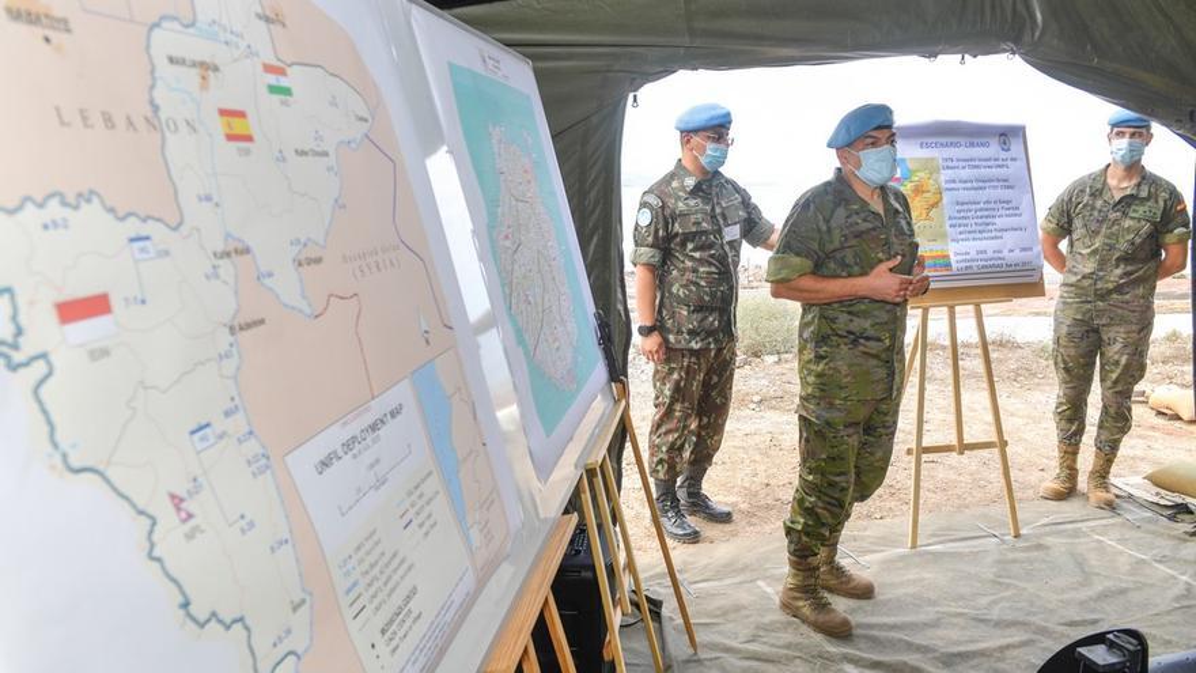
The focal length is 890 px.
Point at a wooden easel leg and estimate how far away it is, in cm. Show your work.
Position in the image: (655, 520)
Opposite edges: (617, 384), (696, 653)
Span in the image = sqrt((696 - 617)**2 + (653 - 384)**2) = 280 px
True span ~ 75.5 cm
Distance from the camera = focal length * true span / span in the image = 890 * 75.5 / 280 = 240.0 cm
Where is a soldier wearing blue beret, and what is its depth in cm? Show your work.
Position in the image: (844, 350)
Opposite edges: (820, 631), (865, 105)
Span in the image = sqrt((865 - 820)**2 + (631 - 105)**2) = 528 px
True span ~ 164.4 cm
Distance from the camera = focal length * true span / span in the image = 890 * 164.4 / 528 = 277.1 cm
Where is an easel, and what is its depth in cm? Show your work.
Position in the image: (986, 359)
Opposite edges: (915, 547), (966, 288)
Span in the image = sqrt((966 - 915)**2 + (547 - 288)**2) = 264 px
True span ~ 102.6 cm
Distance from the camera = focal length * true span / span in the image = 890 * 102.6 / 264 = 345.9 cm
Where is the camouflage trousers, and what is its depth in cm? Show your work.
Position in the image: (837, 467)
Opposite edges: (798, 555), (866, 401)
Span in the image = sqrt((866 - 798)**2 + (555 - 401)**2) = 168 px
True span ~ 53.6 cm
Distance from the camera = focal length * true span / span in the image = 890 * 53.6 / 168 = 284.0 cm
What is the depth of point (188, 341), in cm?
100.3
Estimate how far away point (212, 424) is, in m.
1.010
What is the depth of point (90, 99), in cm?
96.8
